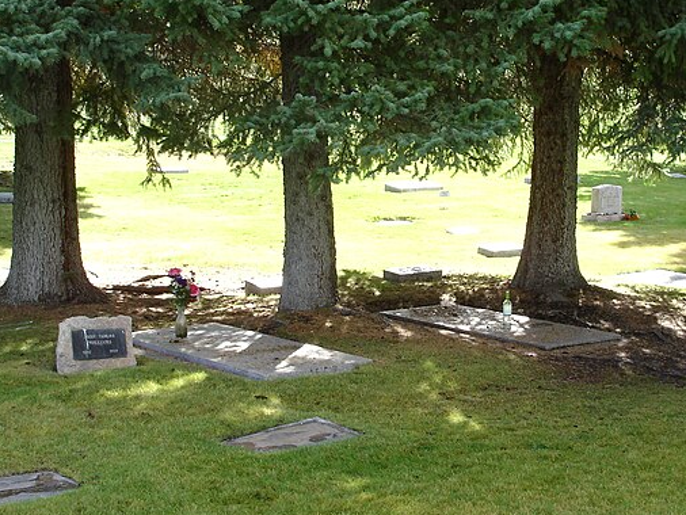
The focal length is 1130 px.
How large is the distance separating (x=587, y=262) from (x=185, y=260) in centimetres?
665

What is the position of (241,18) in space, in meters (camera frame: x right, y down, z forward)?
(-0.90, -2.14, 10.09)

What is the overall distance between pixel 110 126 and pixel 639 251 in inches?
419

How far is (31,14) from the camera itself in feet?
32.7

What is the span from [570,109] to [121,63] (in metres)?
5.66

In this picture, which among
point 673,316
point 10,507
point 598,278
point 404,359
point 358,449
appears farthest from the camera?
point 598,278

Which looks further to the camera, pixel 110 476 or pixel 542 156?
pixel 542 156

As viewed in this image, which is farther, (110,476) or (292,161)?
(292,161)

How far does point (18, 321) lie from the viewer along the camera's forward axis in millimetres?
12479

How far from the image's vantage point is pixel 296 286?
12590mm

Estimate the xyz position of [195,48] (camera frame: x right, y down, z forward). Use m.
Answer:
(-1.50, -2.13, 11.51)

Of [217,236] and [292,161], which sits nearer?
[292,161]

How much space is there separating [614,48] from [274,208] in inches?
567

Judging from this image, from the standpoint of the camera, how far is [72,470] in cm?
710

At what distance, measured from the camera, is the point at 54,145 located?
13.2 m

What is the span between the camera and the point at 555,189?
45.2 feet

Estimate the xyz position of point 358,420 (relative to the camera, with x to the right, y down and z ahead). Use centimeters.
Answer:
(12, 120, 835)

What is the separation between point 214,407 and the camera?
8.69 meters

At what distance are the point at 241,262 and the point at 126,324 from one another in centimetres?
771

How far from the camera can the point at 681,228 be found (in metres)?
23.6

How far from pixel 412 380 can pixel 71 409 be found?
2.86 meters

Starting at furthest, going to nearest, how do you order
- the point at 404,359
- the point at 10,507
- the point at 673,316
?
the point at 673,316
the point at 404,359
the point at 10,507

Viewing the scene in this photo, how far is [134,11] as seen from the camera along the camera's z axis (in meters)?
10.7
